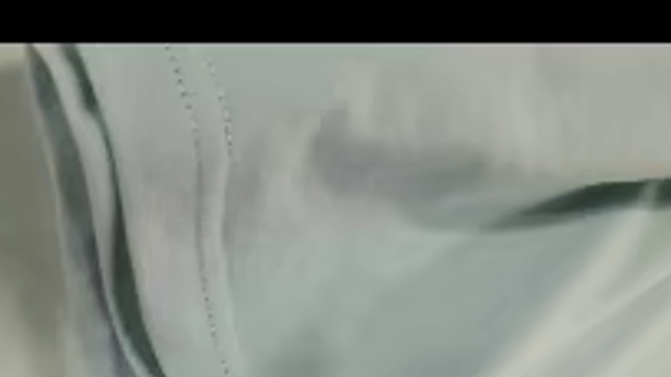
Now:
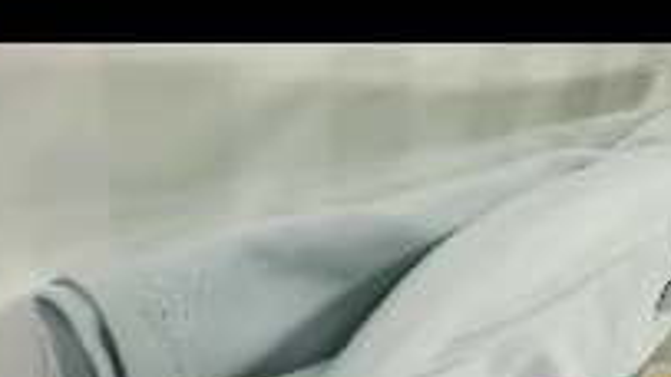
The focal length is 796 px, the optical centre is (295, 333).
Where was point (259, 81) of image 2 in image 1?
out of view
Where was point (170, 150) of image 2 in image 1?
out of view
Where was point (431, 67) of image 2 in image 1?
out of view
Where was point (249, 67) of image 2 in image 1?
out of view
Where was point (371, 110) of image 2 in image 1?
out of view
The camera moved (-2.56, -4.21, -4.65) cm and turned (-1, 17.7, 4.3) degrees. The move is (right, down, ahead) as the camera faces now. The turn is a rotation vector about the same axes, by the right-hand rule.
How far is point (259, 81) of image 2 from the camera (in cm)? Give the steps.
Match in image 1: out of view, so can't triangulate
Depth ≈ 21.2 cm
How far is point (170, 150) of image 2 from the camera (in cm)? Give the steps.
Match in image 1: out of view, so can't triangulate
Depth ≈ 19.6 cm
